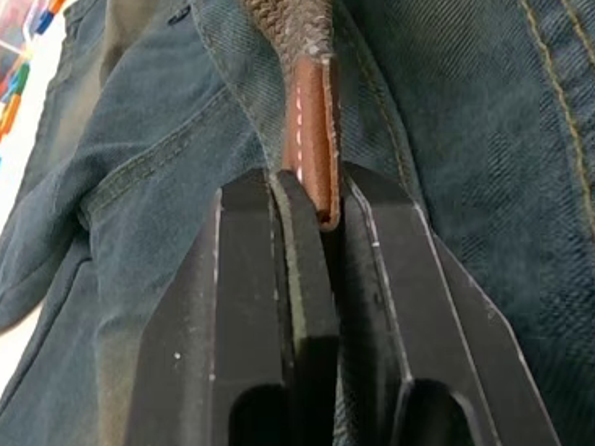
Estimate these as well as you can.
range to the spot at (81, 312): 0.272 metres.
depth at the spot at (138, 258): 0.229 metres.
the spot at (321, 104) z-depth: 0.094 metres.
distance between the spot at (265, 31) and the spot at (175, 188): 0.107 metres.
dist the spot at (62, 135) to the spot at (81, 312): 0.193 metres.
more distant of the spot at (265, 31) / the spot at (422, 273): The spot at (265, 31).
